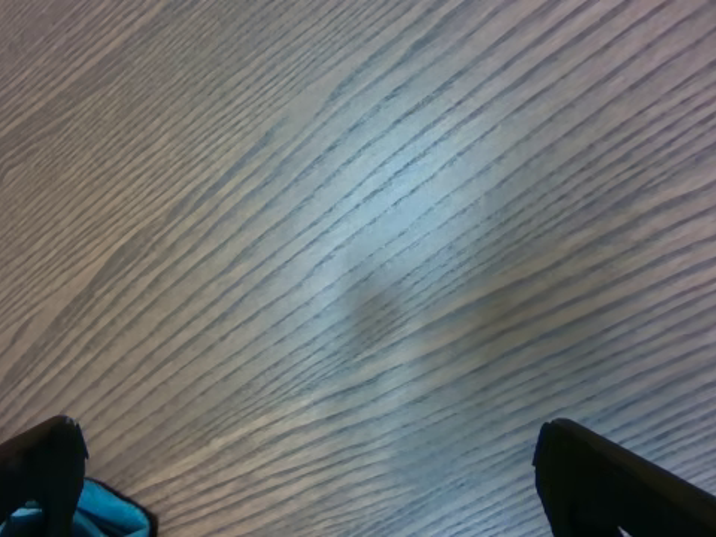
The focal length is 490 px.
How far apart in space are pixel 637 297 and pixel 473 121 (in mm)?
103

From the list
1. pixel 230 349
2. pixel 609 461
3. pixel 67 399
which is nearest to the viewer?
pixel 609 461

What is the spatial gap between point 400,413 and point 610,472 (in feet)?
0.552

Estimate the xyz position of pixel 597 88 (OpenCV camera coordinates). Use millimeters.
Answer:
(100, -76, 214)

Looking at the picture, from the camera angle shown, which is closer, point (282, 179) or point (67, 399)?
point (282, 179)

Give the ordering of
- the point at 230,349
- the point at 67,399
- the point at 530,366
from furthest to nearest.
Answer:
the point at 67,399, the point at 230,349, the point at 530,366

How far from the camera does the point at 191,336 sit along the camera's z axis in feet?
0.844

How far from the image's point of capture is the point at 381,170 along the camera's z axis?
23.3 cm

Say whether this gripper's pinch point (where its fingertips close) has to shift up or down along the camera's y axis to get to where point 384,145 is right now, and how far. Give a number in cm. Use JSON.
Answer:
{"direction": "up", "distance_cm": 9.3}

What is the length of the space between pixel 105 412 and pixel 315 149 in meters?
0.195

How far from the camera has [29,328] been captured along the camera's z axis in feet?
0.911

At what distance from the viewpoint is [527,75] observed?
21.8cm

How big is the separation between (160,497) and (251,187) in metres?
0.185

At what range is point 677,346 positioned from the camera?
0.216 meters

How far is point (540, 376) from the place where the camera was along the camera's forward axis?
0.226 m

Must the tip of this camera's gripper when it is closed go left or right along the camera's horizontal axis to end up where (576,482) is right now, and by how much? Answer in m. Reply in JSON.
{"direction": "right", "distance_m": 0.047}

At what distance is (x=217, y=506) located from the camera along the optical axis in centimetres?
26.1

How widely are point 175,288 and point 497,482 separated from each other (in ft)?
0.620

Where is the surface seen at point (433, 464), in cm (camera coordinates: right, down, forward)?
(3.6, 9.4, 23.8)

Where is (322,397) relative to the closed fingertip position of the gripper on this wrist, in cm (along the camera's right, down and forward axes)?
(-0.8, 3.1, 15.1)

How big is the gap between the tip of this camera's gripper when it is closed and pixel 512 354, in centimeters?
15.5

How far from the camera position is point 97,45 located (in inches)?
10.08

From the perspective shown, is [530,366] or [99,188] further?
[99,188]

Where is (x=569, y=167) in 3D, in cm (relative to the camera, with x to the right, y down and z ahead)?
(9.0, -4.4, 21.8)

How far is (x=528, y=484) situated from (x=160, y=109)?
26.3 cm

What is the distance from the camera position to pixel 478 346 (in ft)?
0.756

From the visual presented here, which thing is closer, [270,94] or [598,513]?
[598,513]
